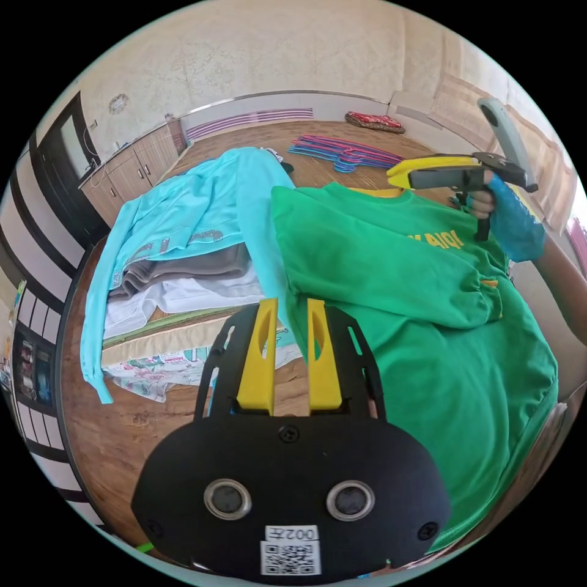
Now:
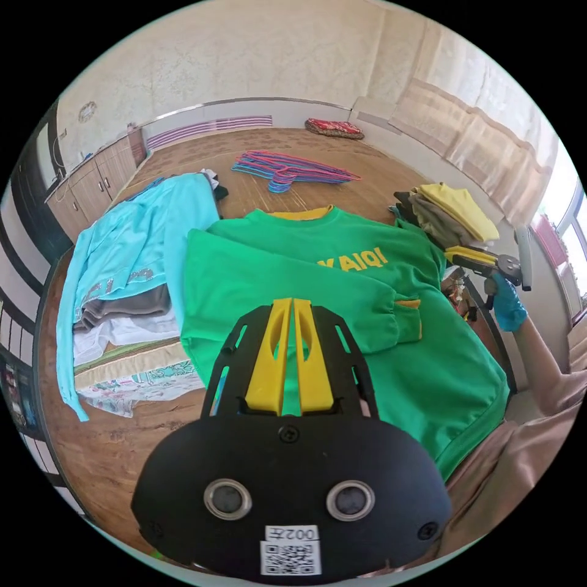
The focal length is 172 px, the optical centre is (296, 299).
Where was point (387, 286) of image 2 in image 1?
[471, 266]
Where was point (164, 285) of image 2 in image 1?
[241, 245]
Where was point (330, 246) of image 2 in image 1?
[413, 224]
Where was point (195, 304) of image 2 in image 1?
[294, 260]
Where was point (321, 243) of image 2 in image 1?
[404, 219]
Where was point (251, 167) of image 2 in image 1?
[310, 149]
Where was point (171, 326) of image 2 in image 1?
[249, 290]
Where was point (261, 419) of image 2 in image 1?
on the gripper
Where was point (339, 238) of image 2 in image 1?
[419, 217]
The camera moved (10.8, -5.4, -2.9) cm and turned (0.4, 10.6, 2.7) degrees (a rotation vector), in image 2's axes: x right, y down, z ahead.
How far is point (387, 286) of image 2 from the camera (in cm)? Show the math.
In image 1: (471, 266)
Lens distortion: too large to triangulate
Depth by eye: about 31.6 cm
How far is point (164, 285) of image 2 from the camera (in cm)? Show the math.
In image 1: (241, 245)
Lens distortion: too large to triangulate
Depth by eye: about 26.8 cm
